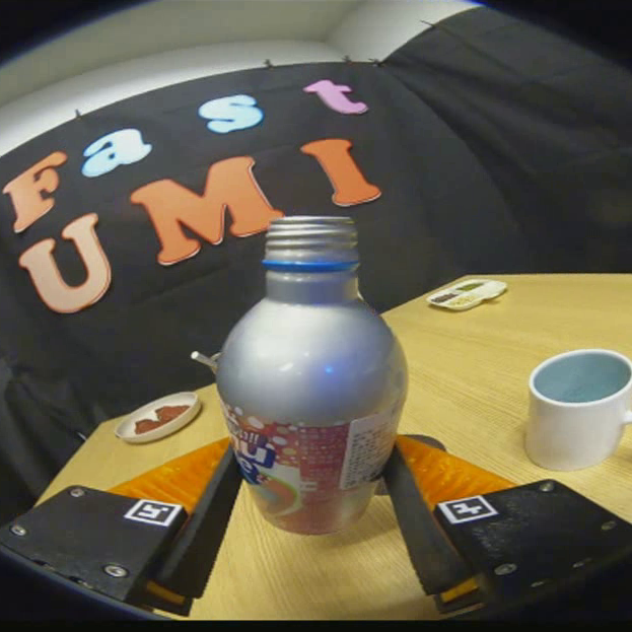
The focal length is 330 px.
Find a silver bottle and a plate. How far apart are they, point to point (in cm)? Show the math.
Silver bottle: at (313, 359), depth: about 8.9 cm
Plate: at (178, 400), depth: about 67.0 cm
Difference across the image: about 32.4 cm
Depth difference = 67.0 - 8.9 = 58.1 cm
Straight-line distance = sqrt(difference across the image^2 + depth difference^2) = sqrt(32.4^2 + 58.1^2) = 66.5 cm
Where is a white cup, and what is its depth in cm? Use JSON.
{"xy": [583, 379], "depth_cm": 15.6}
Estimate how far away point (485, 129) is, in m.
0.647
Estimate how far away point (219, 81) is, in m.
0.645
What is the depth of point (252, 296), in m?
0.776
